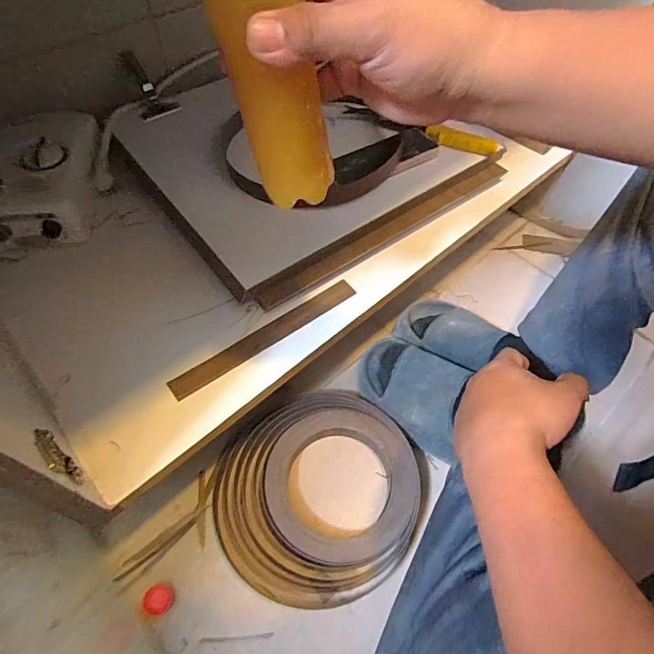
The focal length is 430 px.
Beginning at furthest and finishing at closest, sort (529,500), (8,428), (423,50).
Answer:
(8,428) → (529,500) → (423,50)

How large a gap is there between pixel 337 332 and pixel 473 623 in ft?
1.034

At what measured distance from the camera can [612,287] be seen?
0.489 metres

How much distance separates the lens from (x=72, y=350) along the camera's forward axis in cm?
49.9

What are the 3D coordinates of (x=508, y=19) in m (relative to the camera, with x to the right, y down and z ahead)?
(0.092, -0.156, 0.220)

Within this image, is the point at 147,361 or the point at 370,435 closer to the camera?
the point at 147,361

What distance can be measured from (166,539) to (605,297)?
58.5cm

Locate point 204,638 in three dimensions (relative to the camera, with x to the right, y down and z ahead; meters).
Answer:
(-0.132, 0.335, 0.467)

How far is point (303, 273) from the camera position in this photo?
0.544 metres

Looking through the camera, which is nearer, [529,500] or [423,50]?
[423,50]

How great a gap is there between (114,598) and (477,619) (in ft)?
1.361

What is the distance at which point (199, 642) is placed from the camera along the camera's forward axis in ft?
1.523

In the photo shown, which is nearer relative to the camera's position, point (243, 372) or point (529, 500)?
point (529, 500)

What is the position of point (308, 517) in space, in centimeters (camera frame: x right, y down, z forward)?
(-2.3, 22.9, 52.1)

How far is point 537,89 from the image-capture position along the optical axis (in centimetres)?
22.7

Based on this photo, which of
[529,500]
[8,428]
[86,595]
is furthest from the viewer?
[86,595]

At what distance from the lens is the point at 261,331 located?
518 mm

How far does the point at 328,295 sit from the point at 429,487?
280 mm

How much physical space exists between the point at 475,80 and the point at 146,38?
2.319 ft

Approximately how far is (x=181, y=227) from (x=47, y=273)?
0.178 metres

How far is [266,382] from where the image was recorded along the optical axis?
483mm

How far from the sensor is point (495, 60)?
218mm

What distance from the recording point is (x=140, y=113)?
0.701 meters
